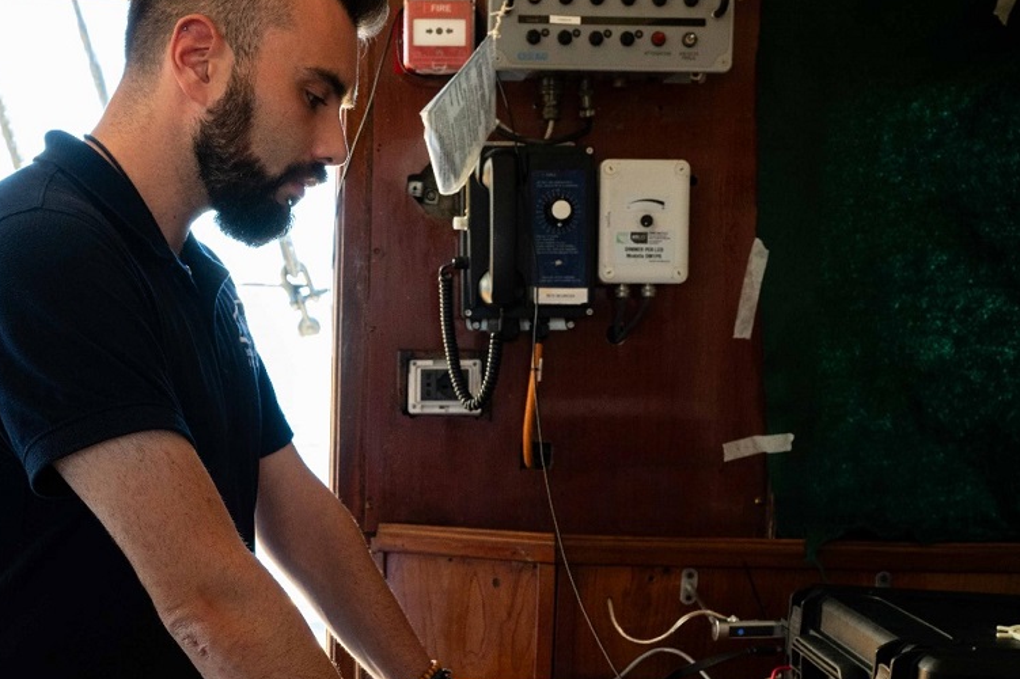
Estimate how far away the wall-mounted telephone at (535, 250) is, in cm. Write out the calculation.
Edges: (510, 145), (510, 334)
Real size across the view ≈ 35.5 cm
Apparent size = 334 − 145 = 189 px
Focal length ≈ 1180 px
Distance from the camera = focal length × real size ÷ apparent size = 1180 × 35.5 ÷ 189 = 221.6 cm
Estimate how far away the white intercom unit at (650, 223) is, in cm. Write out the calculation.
Edges: (643, 159), (643, 285)
Real size across the view ≈ 24.4 cm
Apparent size = 285 − 159 = 126 px
Distance from the camera = focal length × real size ÷ apparent size = 1180 × 24.4 ÷ 126 = 228.5 cm
